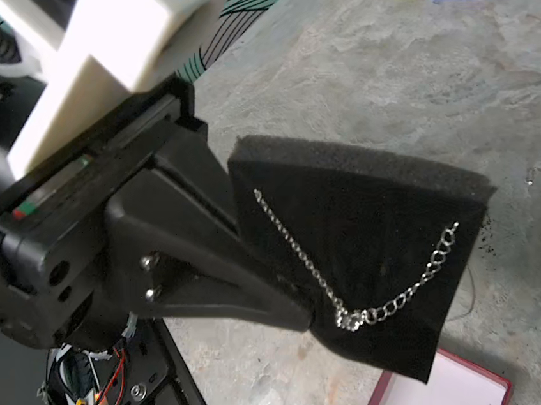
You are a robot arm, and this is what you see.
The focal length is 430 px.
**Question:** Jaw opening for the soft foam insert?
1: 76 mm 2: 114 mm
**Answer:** 1: 76 mm

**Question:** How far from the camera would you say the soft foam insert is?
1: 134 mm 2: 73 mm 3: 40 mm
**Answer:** 1: 134 mm

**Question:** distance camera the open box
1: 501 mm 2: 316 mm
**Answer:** 2: 316 mm

